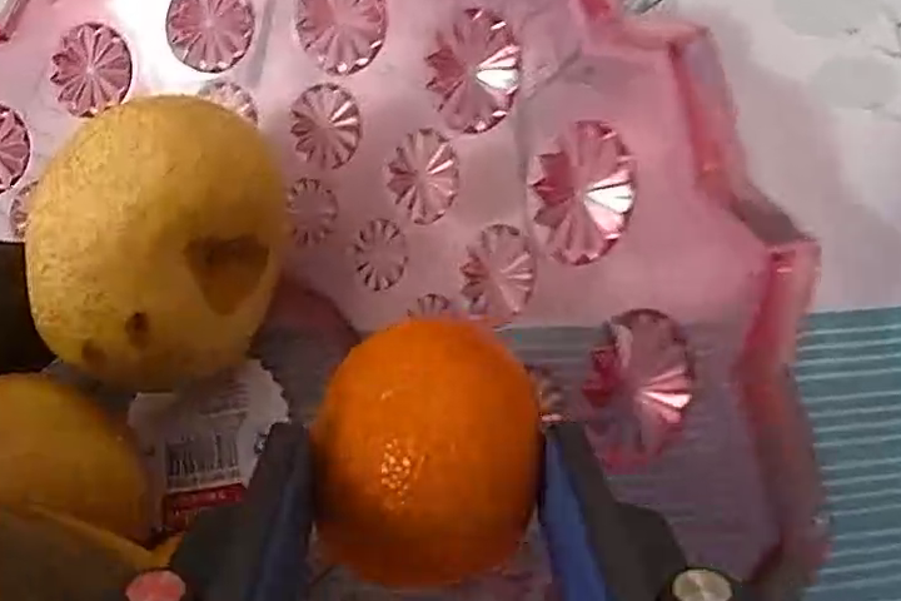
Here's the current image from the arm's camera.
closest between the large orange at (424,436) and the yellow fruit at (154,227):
The large orange
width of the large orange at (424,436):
3.3 centimetres
